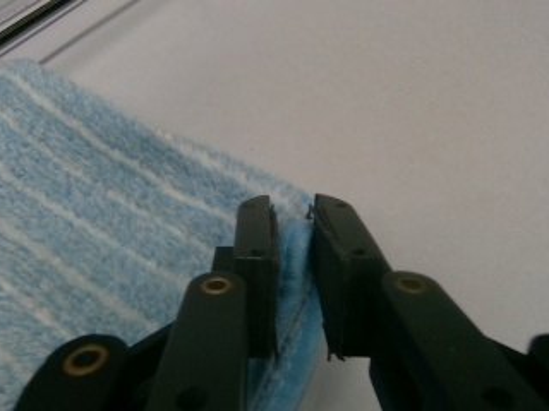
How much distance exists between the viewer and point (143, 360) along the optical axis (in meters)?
0.061

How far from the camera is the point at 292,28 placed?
0.185 metres

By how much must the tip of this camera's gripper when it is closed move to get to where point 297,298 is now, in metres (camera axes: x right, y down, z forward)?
(0.002, 0.015, -0.023)

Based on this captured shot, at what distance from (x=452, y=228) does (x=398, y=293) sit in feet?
0.284

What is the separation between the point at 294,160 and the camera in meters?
0.152

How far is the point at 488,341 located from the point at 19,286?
129 mm

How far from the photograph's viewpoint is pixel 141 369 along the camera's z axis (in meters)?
0.061

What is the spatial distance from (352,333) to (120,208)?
0.091m

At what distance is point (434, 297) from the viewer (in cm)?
6.7

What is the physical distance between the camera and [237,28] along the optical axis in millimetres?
184

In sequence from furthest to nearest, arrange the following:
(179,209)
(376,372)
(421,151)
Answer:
(421,151)
(179,209)
(376,372)

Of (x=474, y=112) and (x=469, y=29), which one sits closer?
(x=474, y=112)

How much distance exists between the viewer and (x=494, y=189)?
0.150 m

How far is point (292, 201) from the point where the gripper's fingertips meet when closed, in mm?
9

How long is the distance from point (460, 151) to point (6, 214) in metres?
0.176

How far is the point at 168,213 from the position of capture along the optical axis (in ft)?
0.422

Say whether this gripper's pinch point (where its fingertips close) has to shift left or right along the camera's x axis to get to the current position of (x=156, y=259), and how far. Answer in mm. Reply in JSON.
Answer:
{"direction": "left", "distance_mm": 42}

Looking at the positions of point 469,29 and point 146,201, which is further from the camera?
point 469,29

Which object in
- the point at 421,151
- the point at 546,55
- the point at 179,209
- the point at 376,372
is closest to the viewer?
the point at 376,372

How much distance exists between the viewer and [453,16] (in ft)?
0.635

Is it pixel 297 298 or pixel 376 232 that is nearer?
pixel 297 298

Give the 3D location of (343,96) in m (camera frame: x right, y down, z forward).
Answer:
(0.031, -0.048, 0.167)

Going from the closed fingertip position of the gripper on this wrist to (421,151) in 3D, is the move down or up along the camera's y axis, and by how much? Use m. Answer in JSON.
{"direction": "up", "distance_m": 0.030}

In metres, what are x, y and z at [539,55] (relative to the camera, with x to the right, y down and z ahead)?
(0.126, -0.072, 0.184)

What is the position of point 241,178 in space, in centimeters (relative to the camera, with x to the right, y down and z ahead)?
(-1.2, -0.9, 13.2)

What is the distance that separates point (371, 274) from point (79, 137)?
0.383 feet

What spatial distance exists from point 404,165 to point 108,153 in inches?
4.52
